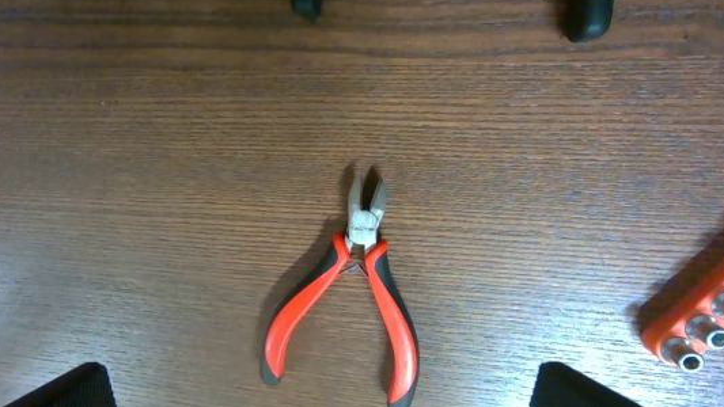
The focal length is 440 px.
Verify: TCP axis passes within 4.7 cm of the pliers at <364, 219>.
Yes.
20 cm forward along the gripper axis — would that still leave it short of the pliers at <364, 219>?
No.
